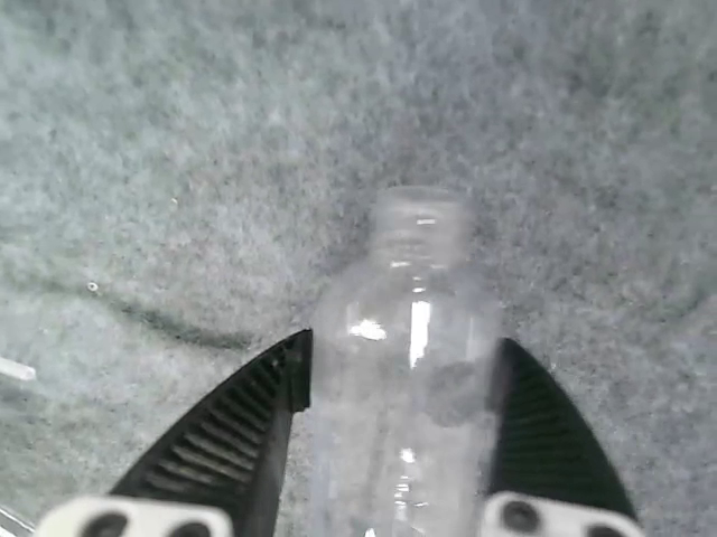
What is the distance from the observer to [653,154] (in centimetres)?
12.2

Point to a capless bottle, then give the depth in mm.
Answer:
(406, 281), 124 mm

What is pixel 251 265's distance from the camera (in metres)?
0.134

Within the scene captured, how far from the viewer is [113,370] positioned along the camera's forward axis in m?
0.146

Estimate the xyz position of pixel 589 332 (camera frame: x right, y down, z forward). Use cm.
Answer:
(6.1, 1.8, 13.9)

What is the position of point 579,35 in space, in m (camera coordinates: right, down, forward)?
(0.047, -0.052, 0.113)

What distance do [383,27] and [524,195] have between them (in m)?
0.052

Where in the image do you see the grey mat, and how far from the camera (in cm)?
(168, 134), 12.3 cm

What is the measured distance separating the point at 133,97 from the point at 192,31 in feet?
0.069

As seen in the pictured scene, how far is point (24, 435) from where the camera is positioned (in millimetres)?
155

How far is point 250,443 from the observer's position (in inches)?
3.69

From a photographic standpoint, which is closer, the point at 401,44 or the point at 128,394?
the point at 401,44

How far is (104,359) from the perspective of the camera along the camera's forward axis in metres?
0.145

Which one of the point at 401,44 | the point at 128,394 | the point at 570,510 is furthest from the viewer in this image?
the point at 128,394

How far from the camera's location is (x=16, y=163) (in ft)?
0.413

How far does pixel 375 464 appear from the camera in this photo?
0.140 meters

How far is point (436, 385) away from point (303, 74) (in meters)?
0.084

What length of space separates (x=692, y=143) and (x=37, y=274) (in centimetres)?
17.0

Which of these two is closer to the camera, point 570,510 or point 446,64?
point 570,510
